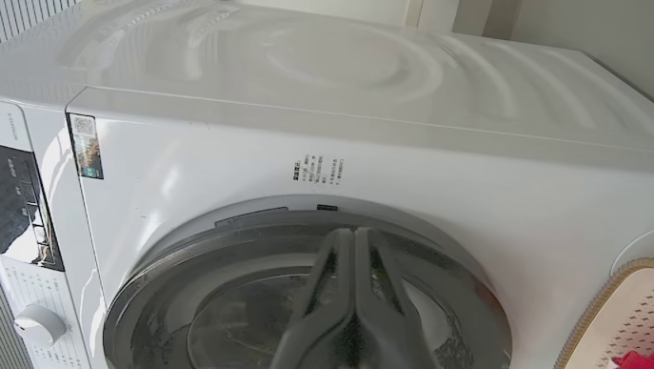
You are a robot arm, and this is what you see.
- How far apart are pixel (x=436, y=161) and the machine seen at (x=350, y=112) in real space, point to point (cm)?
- I get 9.7 cm.
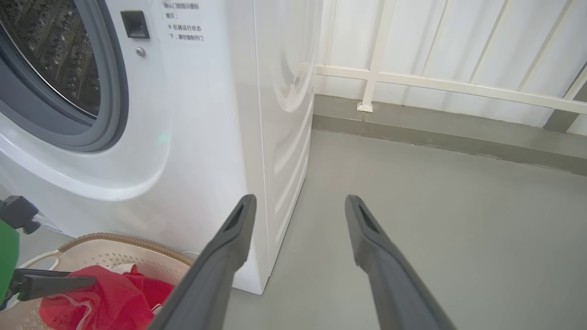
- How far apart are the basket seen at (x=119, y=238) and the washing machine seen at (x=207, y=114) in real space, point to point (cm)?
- I get 34.7 cm.
